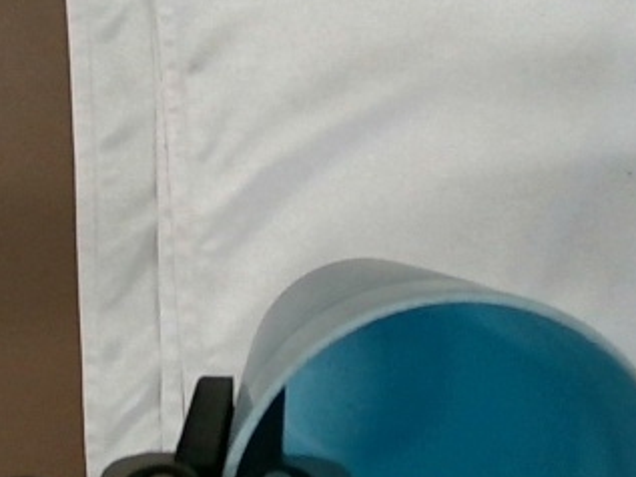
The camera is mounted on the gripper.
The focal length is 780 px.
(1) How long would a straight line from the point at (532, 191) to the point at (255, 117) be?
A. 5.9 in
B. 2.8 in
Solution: A. 5.9 in
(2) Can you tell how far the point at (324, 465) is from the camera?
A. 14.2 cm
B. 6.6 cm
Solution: A. 14.2 cm
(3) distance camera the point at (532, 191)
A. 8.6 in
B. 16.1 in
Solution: B. 16.1 in
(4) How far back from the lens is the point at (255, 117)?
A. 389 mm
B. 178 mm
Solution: A. 389 mm
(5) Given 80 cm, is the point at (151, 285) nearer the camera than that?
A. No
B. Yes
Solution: B. Yes
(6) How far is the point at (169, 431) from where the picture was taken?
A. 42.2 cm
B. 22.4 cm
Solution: A. 42.2 cm
